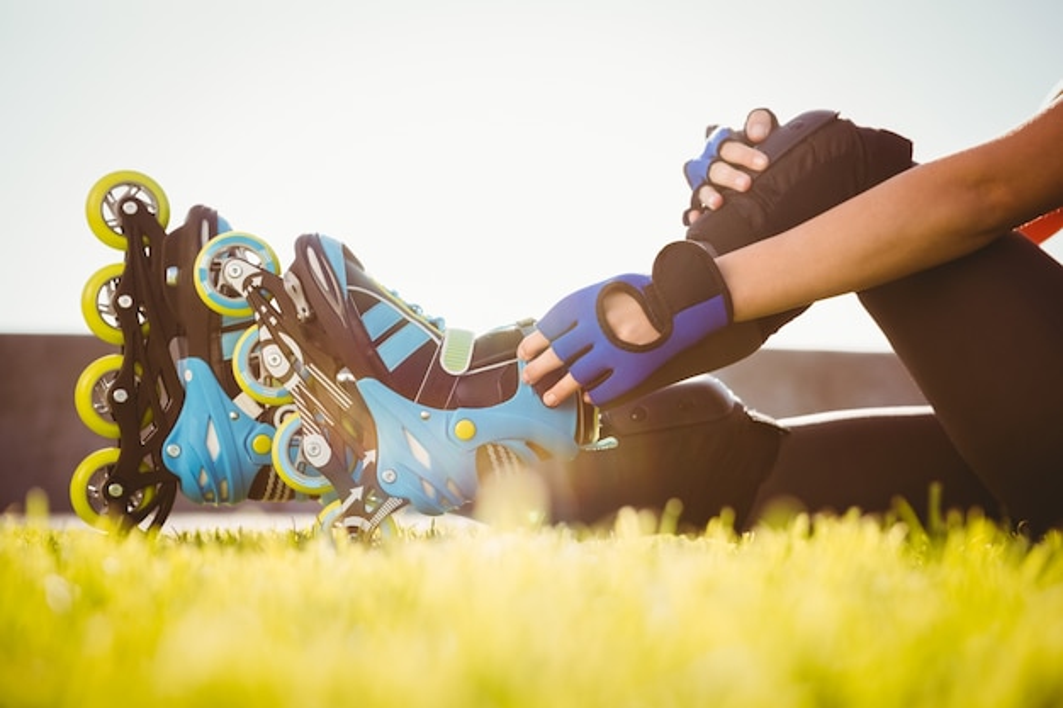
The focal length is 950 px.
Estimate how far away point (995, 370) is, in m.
0.828
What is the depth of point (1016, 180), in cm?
75.0
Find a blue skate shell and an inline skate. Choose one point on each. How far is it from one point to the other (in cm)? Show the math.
Blue skate shell: at (455, 442), depth ≈ 85.2 cm
Inline skate: at (379, 387), depth ≈ 86.9 cm
Difference in the image plane ≈ 8.6 cm
Depth difference = 86.9 - 85.2 = 1.7 cm
Distance = √(difference in the image plane² + depth difference²) = √(8.6² + 1.7²) = 8.8 cm
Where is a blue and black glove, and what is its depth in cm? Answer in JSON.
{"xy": [663, 303], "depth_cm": 78.6}
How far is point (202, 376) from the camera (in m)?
0.994
